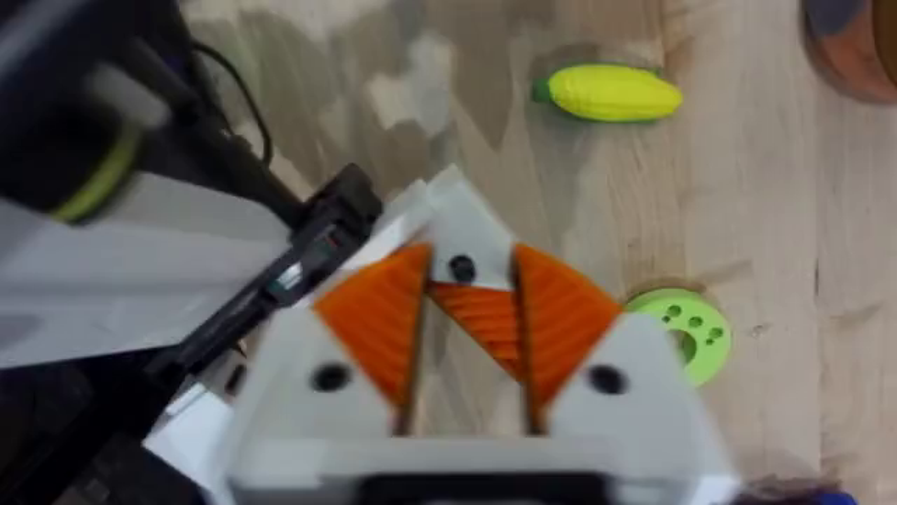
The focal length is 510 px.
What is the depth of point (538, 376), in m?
0.119
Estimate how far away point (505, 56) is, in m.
0.319
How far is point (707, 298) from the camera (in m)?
0.377
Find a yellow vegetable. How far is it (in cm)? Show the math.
Position in the image: (618, 93)
Edge pixels: (533, 93), (680, 93)
Size in the image = 680 − 533 = 147 px
Physical size ≈ 8.9 cm
Depth = focal length × physical size / size in the image = 510 × 8.9 / 147 = 30.9 cm
